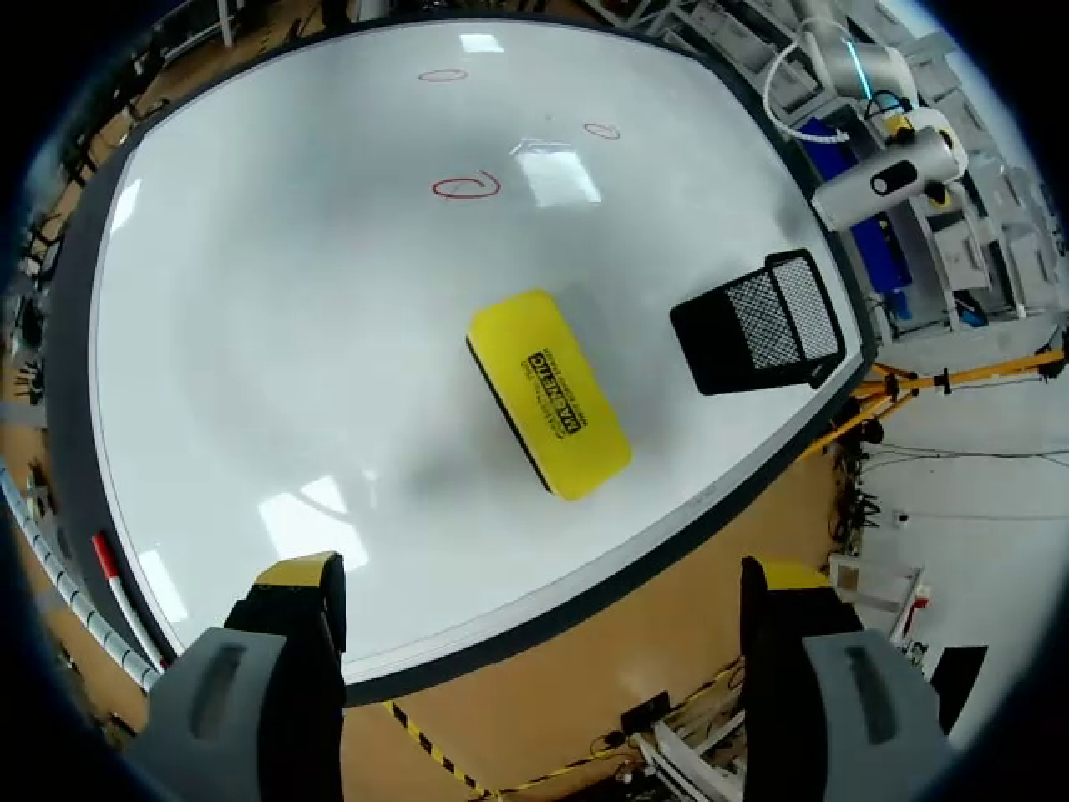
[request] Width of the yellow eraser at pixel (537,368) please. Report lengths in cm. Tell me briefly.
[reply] Edge to edge, the yellow eraser at pixel (537,368) spans 5.2 centimetres.
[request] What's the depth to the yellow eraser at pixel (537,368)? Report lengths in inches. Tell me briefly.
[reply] The camera is separated from the yellow eraser at pixel (537,368) by 7.0 inches.
